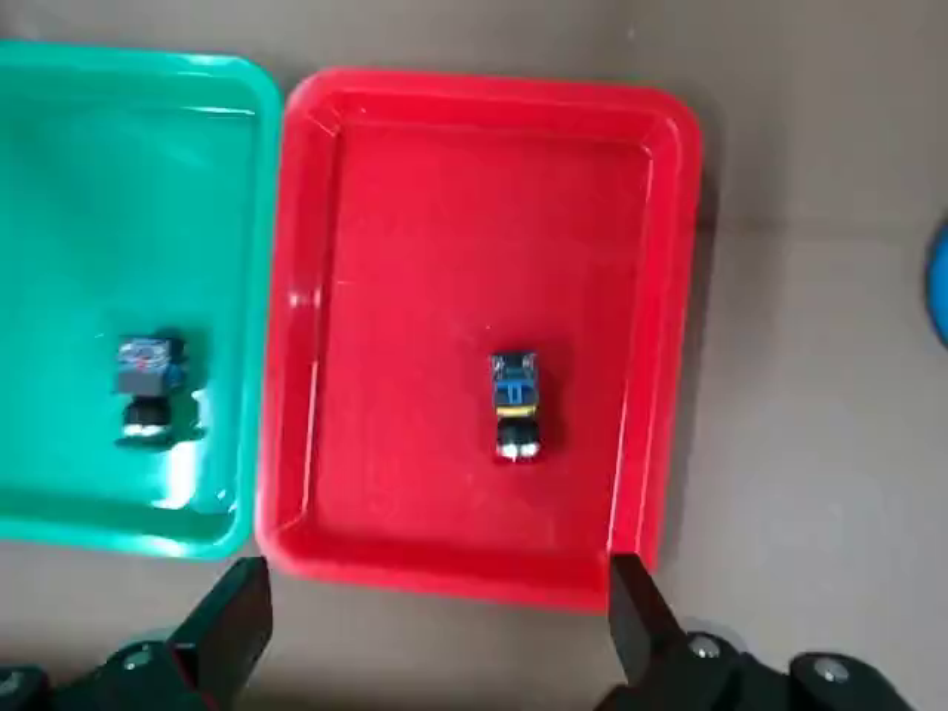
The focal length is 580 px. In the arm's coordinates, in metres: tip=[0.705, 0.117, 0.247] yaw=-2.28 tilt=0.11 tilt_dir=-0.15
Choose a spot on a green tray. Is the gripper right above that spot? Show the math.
Green tray: at (139, 154)
Spot straight below the gripper: (485, 429)
Offset right in the picture ~ -0.241 m
Offset up in the picture ~ 0.194 m
Picture right, in the arm's axes = (cos(yaw), sin(yaw)) = (cos(-2.28), sin(-2.28)) = (-0.651, -0.759)
Picture up, in the arm's axes = (-sin(yaw), cos(yaw)) = (0.759, -0.651)
Move = offset right * picture right + offset up * picture up = -0.241 * (-0.651, -0.759) + 0.194 * (0.759, -0.651) = (0.304, 0.057) m
Goal = tip + move = (0.705, 0.117) + (0.304, 0.057) = (1.009, 0.174) m
Distance to move = sqrt(0.304**2 + 0.057**2) = 0.309 m
Lined up (within 0.02 m)? 0.309 >= 0.02, so no
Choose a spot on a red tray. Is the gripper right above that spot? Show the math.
Red tray: at (468, 218)
Spot straight below the gripper: (485, 429)
Offset right in the picture ~ -0.010 m
Offset up in the picture ~ 0.143 m
Picture right, in the arm's axes = (cos(yaw), sin(yaw)) = (cos(-2.28), sin(-2.28)) = (-0.651, -0.759)
Picture up, in the arm's axes = (-sin(yaw), cos(yaw)) = (0.759, -0.651)
Move = offset right * picture right + offset up * picture up = -0.010 * (-0.651, -0.759) + 0.143 * (0.759, -0.651) = (0.115, -0.086) m
Goal = tip + move = (0.705, 0.117) + (0.115, -0.086) = (0.820, 0.031) m
Distance to move = sqrt(0.115**2 + (-0.086)**2) = 0.144 m
Lined up (within 0.02 m)? 0.144 >= 0.02, so no
